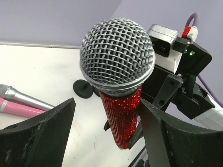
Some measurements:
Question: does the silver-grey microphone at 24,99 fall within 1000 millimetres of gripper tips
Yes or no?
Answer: yes

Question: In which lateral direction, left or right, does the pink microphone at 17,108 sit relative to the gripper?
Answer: Left, no doubt.

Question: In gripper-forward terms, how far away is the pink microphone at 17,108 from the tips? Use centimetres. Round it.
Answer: 14 centimetres ahead.

